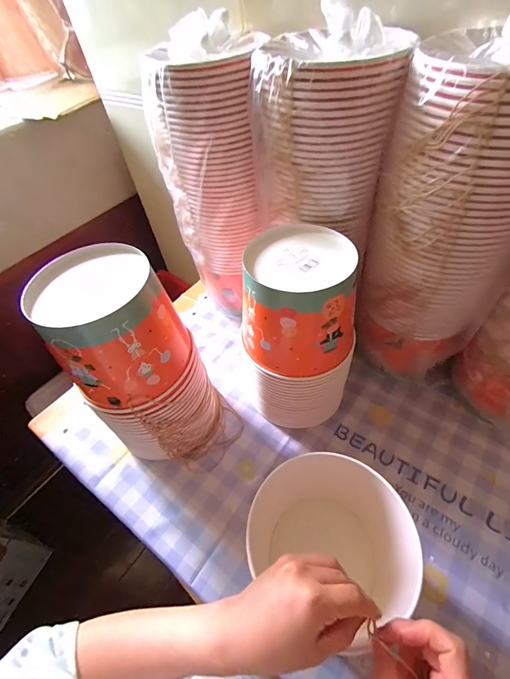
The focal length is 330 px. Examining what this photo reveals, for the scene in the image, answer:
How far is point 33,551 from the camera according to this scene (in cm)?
100.3

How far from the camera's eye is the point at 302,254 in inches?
15.56

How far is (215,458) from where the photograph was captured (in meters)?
0.515

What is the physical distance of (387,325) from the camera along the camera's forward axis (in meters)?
0.484

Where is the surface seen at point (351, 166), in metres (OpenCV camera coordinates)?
(0.109, -0.196, 0.368)

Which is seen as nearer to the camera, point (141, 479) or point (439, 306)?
point (439, 306)

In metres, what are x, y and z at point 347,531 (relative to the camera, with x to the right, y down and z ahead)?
(0.123, 0.258, 0.436)

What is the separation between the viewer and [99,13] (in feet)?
4.094

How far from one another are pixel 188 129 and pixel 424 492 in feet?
1.941

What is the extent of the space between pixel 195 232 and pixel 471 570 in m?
0.611

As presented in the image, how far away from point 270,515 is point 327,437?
14.8cm

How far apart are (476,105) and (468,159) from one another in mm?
40

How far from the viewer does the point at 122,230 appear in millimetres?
1072

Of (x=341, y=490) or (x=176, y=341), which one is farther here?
(x=341, y=490)

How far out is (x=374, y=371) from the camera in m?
0.597

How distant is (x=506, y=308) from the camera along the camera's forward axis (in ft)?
1.273

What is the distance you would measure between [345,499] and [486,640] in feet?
0.638

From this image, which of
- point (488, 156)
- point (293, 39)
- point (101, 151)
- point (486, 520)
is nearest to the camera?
point (488, 156)

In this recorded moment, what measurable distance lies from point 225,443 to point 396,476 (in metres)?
0.263

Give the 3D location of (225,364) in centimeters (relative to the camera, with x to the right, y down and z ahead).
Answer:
(-5.7, 5.0, 64.3)

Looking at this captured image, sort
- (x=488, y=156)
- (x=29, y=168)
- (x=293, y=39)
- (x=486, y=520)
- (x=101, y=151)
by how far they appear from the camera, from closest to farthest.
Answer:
(x=488, y=156), (x=293, y=39), (x=486, y=520), (x=29, y=168), (x=101, y=151)

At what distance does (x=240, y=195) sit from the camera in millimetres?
487

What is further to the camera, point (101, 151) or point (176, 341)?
point (101, 151)
